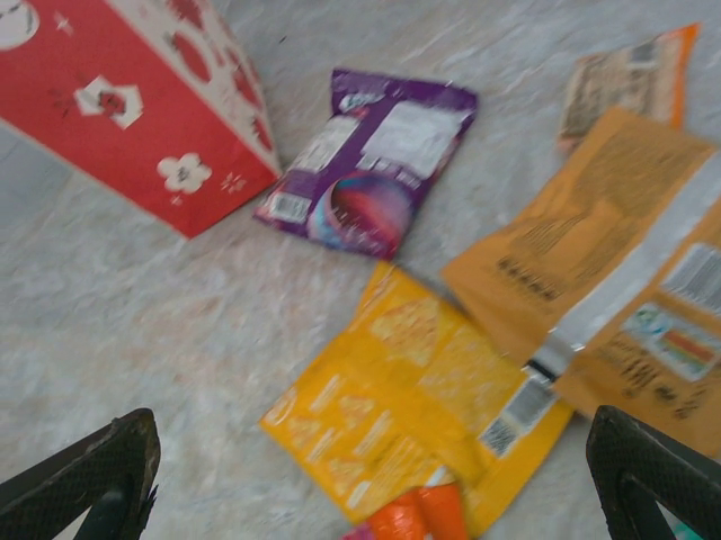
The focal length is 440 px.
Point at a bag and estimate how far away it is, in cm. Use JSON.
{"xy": [597, 287], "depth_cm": 22.9}
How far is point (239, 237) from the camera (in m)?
0.386
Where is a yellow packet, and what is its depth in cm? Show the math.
Pixel: (466, 413)
Opposite edges: (321, 353), (514, 497)
Span in the image = sqrt((514 - 321)^2 + (497 - 353)^2) = 241 px
Real span ≈ 13.1 cm
Depth = focal length * real span / span in the image = 440 * 13.1 / 241 = 23.9 cm
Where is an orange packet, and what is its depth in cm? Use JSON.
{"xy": [642, 78], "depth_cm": 29.6}
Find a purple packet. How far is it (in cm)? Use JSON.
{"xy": [354, 190], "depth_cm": 31.8}
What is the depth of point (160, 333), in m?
0.364
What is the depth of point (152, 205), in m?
0.369
